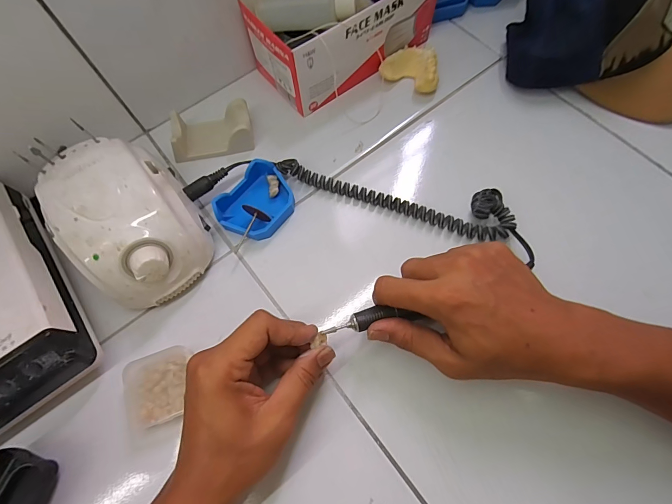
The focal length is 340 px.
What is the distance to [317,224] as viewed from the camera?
1.176 feet

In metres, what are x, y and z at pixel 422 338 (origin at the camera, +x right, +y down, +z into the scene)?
(0.065, 0.065, 0.259)

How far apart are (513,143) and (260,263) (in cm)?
36.0

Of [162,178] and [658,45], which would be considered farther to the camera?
[658,45]

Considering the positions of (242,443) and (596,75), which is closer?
(242,443)

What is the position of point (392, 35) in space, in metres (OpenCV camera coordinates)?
(0.065, -0.246, 0.390)

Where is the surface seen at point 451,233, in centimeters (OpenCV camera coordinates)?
(11.5, -1.9, 34.2)

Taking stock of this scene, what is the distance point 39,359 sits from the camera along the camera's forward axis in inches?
10.06

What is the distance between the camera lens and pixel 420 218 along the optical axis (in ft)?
1.131

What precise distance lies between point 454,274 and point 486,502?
0.180 m

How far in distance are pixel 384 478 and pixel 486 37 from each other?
50.8 cm

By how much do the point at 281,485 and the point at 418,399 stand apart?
0.424 feet

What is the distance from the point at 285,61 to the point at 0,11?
0.341 m

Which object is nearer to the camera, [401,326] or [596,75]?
[401,326]

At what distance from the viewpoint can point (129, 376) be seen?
290 millimetres

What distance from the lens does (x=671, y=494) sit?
0.834 feet

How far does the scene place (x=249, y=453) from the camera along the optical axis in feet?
0.732

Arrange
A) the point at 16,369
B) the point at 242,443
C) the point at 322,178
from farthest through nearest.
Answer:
the point at 322,178
the point at 16,369
the point at 242,443

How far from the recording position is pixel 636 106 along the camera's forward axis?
0.389 metres

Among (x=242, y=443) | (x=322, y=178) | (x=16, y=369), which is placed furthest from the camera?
(x=322, y=178)

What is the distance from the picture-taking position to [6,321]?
259 millimetres

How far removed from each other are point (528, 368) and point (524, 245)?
13.1 centimetres

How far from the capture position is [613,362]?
0.731 ft
